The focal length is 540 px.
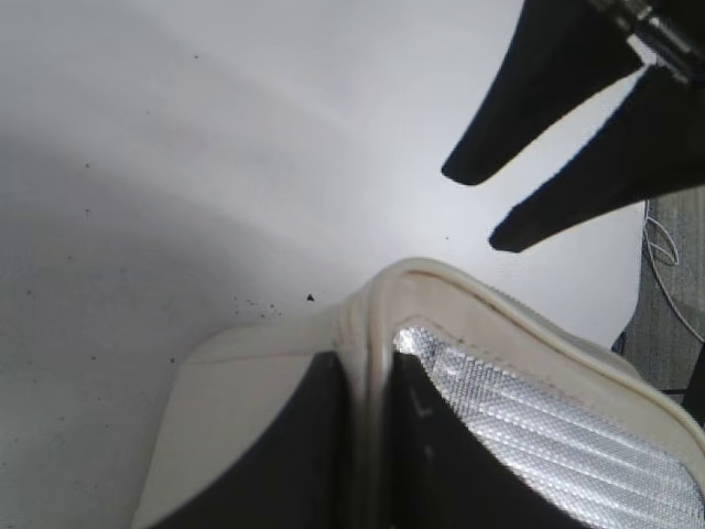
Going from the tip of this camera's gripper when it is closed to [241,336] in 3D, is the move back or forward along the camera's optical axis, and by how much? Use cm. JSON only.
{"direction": "forward", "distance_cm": 11.4}

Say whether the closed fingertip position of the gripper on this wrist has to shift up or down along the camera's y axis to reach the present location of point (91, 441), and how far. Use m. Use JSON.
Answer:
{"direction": "down", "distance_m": 0.039}

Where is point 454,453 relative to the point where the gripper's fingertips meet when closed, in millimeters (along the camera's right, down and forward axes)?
(12, -5, -41)

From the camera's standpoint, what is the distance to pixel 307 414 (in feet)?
0.294

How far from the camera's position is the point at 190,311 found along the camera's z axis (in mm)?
235

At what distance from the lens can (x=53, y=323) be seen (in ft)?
0.691

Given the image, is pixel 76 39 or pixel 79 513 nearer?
pixel 79 513

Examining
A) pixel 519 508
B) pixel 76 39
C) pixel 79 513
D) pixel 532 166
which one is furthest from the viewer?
pixel 532 166

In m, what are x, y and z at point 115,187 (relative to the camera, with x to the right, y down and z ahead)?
(-0.101, -0.025, 0.232)

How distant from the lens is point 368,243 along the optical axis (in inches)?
11.11

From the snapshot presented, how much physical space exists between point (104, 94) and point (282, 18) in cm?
10.3

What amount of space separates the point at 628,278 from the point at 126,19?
33.6 centimetres

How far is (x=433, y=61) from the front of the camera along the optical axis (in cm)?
33.2

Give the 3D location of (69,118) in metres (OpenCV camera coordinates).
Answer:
(-0.119, -0.054, 0.231)

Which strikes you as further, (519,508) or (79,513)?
(79,513)

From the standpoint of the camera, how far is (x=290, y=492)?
6.9 cm

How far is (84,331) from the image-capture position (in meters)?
0.215

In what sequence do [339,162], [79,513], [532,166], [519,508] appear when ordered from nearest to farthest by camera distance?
[519,508]
[79,513]
[339,162]
[532,166]

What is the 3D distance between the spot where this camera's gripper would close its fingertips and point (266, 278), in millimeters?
142

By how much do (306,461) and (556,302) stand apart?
28.8 cm

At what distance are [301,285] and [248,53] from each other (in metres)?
0.121

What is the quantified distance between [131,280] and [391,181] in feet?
0.469

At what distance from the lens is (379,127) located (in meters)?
0.302

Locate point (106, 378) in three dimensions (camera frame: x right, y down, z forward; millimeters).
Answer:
(-97, 52, 215)

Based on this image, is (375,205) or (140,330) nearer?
(140,330)

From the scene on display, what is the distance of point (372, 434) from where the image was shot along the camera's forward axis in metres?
0.102

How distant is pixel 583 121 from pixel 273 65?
0.747 feet
